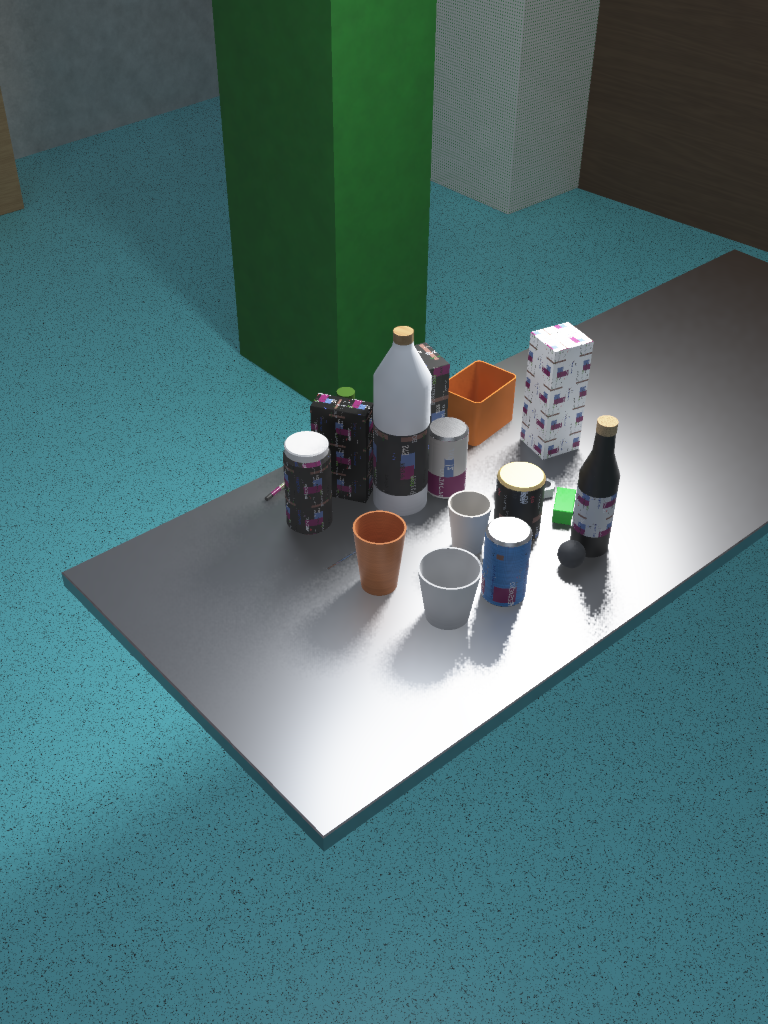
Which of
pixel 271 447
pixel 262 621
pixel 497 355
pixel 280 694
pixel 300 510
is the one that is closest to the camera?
pixel 280 694

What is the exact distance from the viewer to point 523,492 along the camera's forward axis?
1710 mm

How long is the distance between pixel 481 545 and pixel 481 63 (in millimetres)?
3088

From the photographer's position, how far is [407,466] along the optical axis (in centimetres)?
177.1

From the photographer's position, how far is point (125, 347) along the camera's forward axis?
145.13 inches

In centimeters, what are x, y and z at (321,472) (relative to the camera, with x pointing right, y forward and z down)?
(-9.4, 172.0, -5.9)

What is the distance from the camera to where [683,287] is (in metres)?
2.457

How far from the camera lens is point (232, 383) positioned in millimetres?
3520

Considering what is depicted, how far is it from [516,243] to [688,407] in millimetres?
2376

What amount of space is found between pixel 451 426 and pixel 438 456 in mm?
52

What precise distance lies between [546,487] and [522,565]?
30.2 centimetres

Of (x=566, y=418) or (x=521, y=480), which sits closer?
(x=521, y=480)

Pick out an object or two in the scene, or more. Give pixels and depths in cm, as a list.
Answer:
- cup (379, 556): 162.2 cm
- bottle (401, 427): 172.4 cm

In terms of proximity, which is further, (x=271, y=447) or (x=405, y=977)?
(x=271, y=447)

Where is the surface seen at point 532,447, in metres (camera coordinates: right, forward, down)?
(0.256, 1.972, -0.111)

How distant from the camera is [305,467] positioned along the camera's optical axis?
1704mm

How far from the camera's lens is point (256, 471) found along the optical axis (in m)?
3.162

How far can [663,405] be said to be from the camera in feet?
6.860
